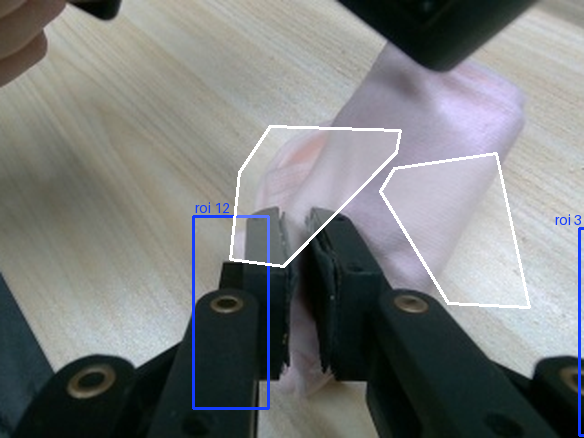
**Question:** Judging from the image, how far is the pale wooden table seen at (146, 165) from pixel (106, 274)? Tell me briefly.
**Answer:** Roughly 45 mm.

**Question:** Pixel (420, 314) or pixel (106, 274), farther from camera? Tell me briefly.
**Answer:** pixel (106, 274)

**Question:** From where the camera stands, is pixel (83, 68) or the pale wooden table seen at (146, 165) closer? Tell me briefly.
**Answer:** Should be the pale wooden table seen at (146, 165).

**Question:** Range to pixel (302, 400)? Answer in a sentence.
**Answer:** It's roughly 113 mm from the lens.

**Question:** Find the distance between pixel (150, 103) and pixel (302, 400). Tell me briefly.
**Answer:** Roughly 129 mm.

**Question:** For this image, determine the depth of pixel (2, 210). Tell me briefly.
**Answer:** 150 mm.

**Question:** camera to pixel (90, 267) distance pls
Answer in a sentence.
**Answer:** That's 135 mm.

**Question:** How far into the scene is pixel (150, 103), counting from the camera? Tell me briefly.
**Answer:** 163 mm or so.

